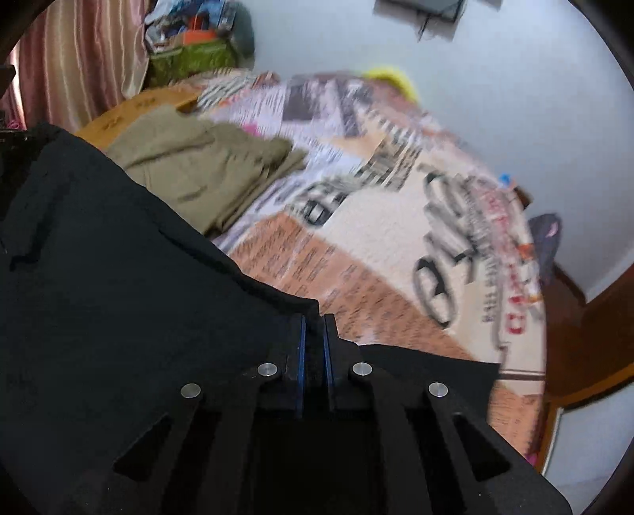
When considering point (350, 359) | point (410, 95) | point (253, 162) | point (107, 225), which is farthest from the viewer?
point (410, 95)

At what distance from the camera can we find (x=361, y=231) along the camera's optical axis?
0.697ft

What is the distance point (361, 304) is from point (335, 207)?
91 millimetres

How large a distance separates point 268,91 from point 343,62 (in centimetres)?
92.7

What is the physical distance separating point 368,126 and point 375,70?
3.231 ft

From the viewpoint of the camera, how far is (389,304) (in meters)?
0.189

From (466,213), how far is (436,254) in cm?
11.4

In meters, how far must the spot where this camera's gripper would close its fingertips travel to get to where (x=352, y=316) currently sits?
0.061

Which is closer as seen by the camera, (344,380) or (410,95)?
(344,380)

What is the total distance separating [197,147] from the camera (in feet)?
0.945

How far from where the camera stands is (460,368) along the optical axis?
145 millimetres

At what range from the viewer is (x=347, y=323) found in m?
0.179

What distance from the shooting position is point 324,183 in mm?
248

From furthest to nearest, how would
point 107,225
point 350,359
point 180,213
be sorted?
point 180,213
point 107,225
point 350,359

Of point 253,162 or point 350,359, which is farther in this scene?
point 253,162

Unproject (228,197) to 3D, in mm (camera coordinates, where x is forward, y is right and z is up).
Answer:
(224, -80, 64)

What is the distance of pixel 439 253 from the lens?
0.707ft

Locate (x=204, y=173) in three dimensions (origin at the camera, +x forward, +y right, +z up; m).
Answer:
(0.257, -0.126, 0.106)

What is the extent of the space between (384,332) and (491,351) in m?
0.135

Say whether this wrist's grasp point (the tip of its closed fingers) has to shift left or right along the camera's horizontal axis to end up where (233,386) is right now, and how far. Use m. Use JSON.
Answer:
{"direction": "left", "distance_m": 0.025}

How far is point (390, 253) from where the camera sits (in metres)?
0.207

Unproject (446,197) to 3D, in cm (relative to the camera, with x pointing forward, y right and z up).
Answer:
(29.0, 18.7, 9.1)

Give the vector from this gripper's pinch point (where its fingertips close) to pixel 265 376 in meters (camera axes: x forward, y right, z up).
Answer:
(-0.057, -0.015, 0.000)

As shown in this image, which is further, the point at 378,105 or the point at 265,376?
the point at 378,105

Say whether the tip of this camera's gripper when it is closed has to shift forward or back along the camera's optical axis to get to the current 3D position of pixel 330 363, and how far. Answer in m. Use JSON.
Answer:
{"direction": "back", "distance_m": 0.046}

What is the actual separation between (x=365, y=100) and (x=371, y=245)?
1.341ft

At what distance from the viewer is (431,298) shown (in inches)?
7.73
